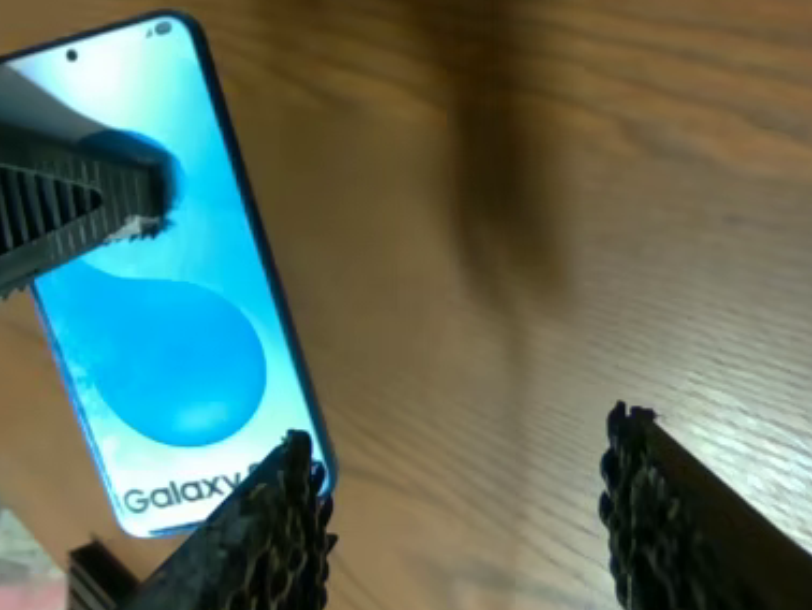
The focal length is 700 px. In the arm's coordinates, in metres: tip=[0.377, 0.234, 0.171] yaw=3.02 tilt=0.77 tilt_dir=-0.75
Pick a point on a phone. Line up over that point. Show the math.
Phone: pixel (162, 310)
Spot straight below the gripper: (770, 338)
Error right in the picture ≈ -0.139 m
Error up in the picture ≈ 0.010 m
Picture right, in the arm's axes = (cos(yaw), sin(yaw)) = (cos(3.02), sin(3.02)) = (-0.993, 0.121)
Picture up, in the arm's axes = (-sin(yaw), cos(yaw)) = (-0.121, -0.993)
Move = error right × picture right + error up × picture up = -0.139 × (-0.993, 0.121) + 0.010 × (-0.121, -0.993) = (0.137, -0.027) m
New position = tip + move = (0.377, 0.234) + (0.137, -0.027) = (0.514, 0.207) m
Distance to move = √(0.137² + (-0.027)²) = 0.140 m
Lined up already (within 0.02 m)? 0.140 ≥ 0.02, so no
